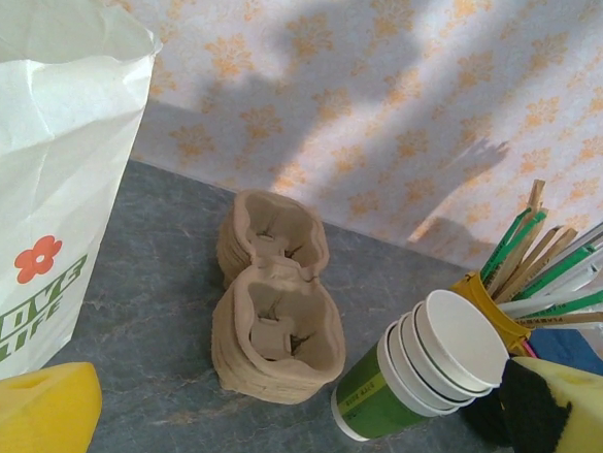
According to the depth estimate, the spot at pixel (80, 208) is 19.7 centimeters from the camera.
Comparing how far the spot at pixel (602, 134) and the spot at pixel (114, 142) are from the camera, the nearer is the spot at pixel (114, 142).
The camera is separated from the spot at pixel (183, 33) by 44.2 centimeters.
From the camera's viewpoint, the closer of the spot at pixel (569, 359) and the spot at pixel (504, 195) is the spot at pixel (569, 359).
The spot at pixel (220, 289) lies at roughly 44.0 centimeters from the camera.
